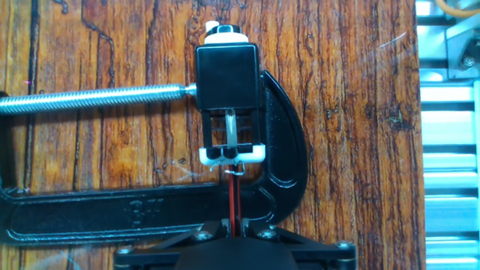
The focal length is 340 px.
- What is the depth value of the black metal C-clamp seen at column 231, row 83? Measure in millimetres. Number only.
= 226
